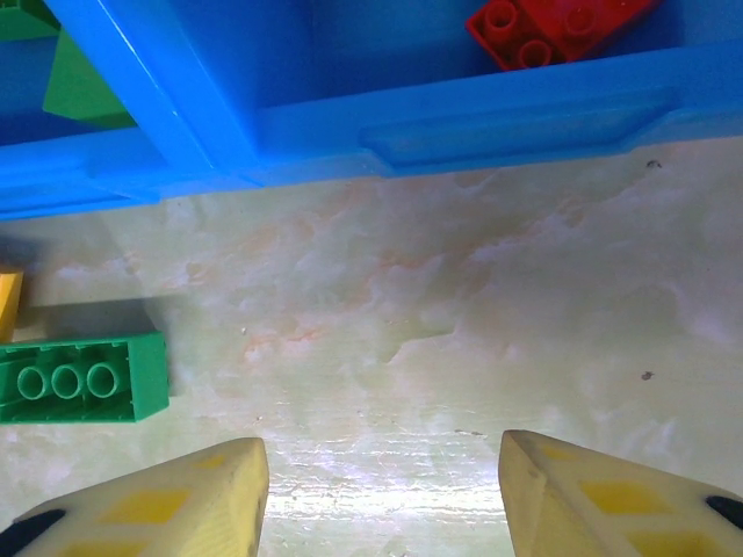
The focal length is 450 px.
### If the wrist camera were rolled a full turn about its viewing axis before the shot, which side of the red lego located at [525, 34] would the green lego located at [107, 380] appear on, left or right?
Left

### From the camera's view, which of the two is not the leftmost: the green lego located at [107, 380] or the red lego located at [525, 34]?
The red lego

